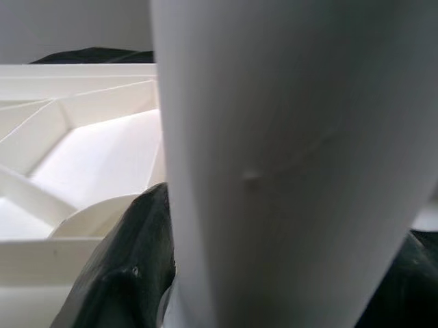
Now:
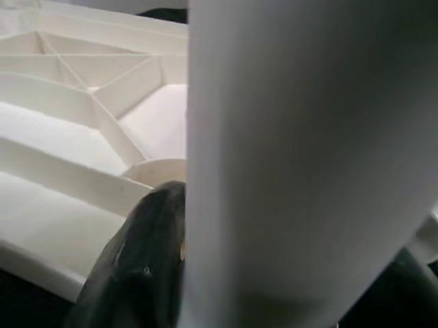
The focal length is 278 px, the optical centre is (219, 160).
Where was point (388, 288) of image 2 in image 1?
on the gripper
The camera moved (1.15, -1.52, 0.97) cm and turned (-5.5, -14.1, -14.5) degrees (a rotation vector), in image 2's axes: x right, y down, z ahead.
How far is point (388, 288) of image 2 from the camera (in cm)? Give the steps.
Same point in image 1: it moves with the camera, so can't triangulate
Estimated depth ≈ 6.0 cm
